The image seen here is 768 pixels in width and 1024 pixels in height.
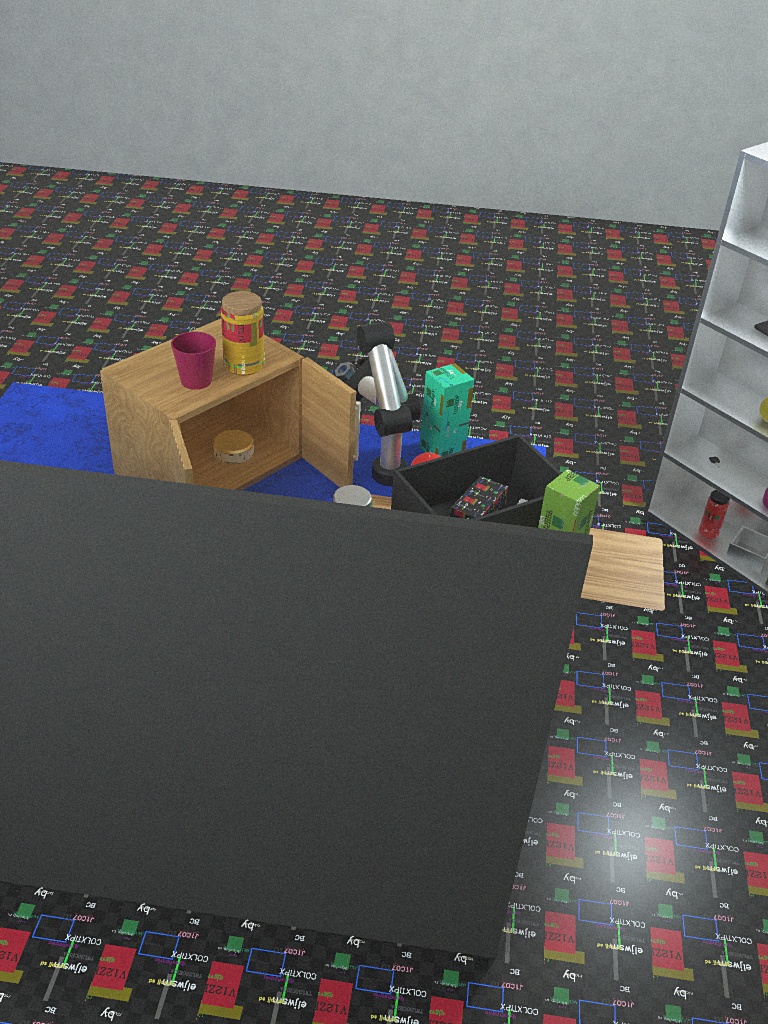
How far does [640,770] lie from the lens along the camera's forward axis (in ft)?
8.16

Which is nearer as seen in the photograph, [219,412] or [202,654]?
[202,654]

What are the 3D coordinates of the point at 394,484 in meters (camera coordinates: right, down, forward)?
(0.021, -0.054, 2.086)

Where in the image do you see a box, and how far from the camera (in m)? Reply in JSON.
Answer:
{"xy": [446, 410], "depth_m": 2.214}

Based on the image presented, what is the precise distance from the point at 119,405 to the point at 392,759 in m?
0.87

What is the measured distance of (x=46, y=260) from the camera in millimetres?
4324

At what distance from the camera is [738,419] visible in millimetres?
2836

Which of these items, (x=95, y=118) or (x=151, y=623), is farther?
(x=95, y=118)

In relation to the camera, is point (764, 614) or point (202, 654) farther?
point (764, 614)

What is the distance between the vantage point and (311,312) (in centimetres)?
410.2

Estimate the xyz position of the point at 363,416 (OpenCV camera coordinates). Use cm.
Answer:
(-6.9, -32.3, 356.8)

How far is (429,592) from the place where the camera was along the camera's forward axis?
151.0 cm

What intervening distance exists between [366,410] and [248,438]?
4.517 ft

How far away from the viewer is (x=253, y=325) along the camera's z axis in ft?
6.58

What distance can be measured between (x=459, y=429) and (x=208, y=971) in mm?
1205

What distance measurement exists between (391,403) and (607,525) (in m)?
1.26

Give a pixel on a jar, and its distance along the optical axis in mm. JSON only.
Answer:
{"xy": [242, 333], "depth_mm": 2006}

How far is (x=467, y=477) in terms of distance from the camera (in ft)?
7.15

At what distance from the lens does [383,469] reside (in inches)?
87.20
